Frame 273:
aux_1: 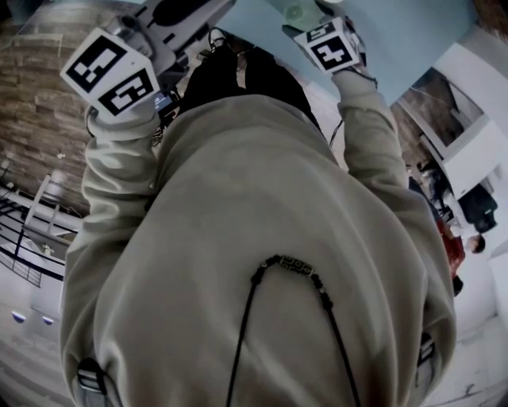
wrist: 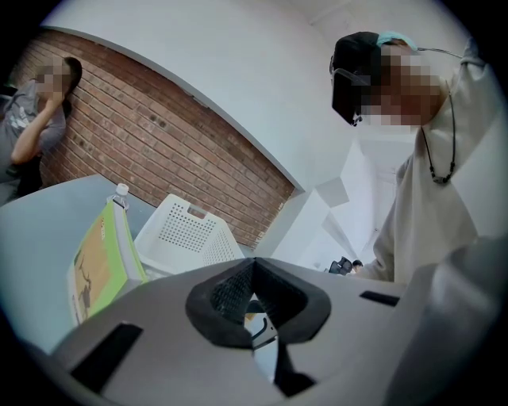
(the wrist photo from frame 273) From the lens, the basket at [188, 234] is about 460 mm away.
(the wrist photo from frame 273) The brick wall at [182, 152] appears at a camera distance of 597 mm.
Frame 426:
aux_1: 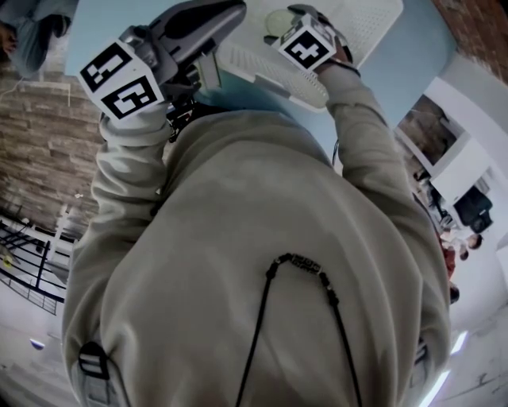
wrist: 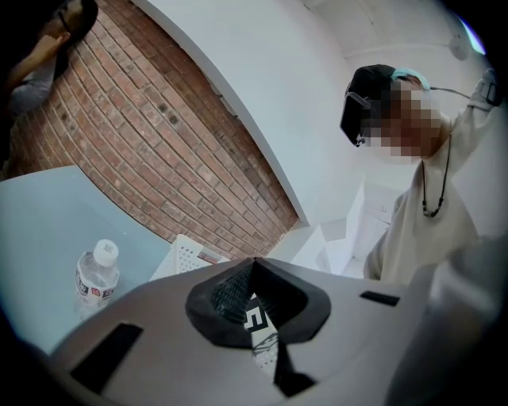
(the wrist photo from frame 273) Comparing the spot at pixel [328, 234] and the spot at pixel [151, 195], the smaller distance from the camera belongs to the spot at pixel [151, 195].
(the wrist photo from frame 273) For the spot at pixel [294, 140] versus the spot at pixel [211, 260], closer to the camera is the spot at pixel [211, 260].
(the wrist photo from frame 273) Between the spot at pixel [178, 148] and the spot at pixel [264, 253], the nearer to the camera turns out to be the spot at pixel [178, 148].
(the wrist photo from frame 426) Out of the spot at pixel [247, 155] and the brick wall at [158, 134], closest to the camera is the brick wall at [158, 134].
